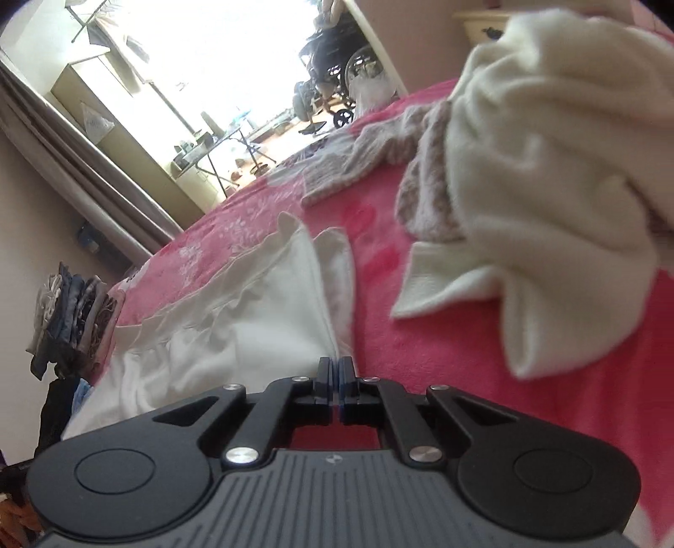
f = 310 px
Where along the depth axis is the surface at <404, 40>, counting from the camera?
That's 105.8 centimeters.
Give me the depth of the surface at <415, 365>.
About 21.9 centimeters.
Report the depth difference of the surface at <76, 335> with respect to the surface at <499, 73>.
Roughly 35.2 centimeters farther from the camera.
